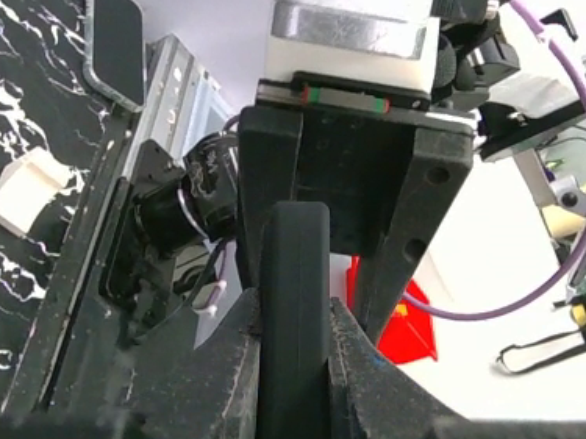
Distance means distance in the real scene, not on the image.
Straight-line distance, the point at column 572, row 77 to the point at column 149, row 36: 0.502 meters.
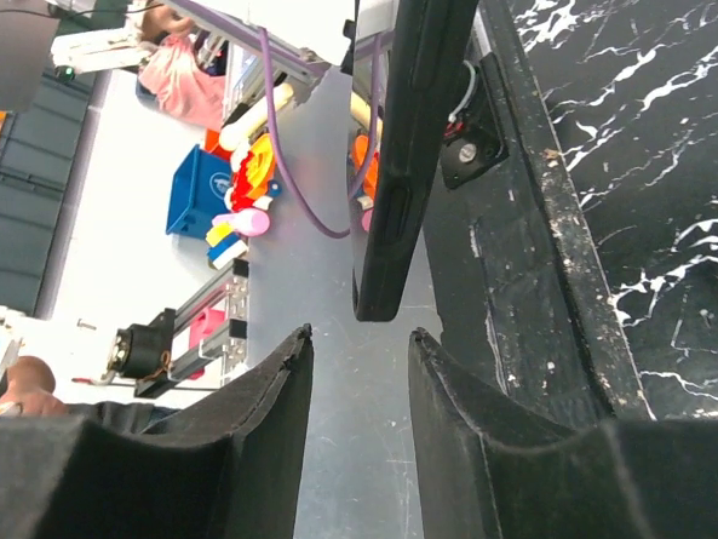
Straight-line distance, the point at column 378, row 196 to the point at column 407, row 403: 0.371 meters.
